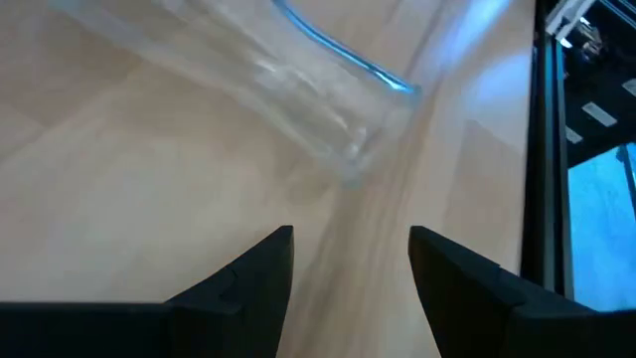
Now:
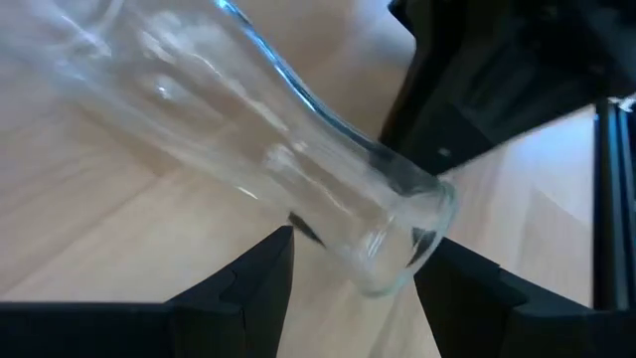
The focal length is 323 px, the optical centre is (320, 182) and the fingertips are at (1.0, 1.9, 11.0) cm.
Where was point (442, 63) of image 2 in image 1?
out of view
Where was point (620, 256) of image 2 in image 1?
[550, 185]
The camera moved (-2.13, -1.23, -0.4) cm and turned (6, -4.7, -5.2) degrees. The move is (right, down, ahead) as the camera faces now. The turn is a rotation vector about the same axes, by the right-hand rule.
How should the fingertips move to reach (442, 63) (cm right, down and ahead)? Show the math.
Match in image 1: out of view, so can't triangulate
Depth by eye ≈ 11.1 cm
Right of the camera = (x - centre x) * depth / focal length = (442 - 320) * 11.1 / 323 = 4.2 cm
Down from the camera = (y - centre y) * depth / focal length = (63 - 182) * 11.1 / 323 = -4.1 cm
Offset = (right, down, depth) - fingertips = (4.2, -4.1, 11.1) - (1.0, 1.9, 11.0) = (3.2, -6.0, 0.1) cm
Between the fingers? no
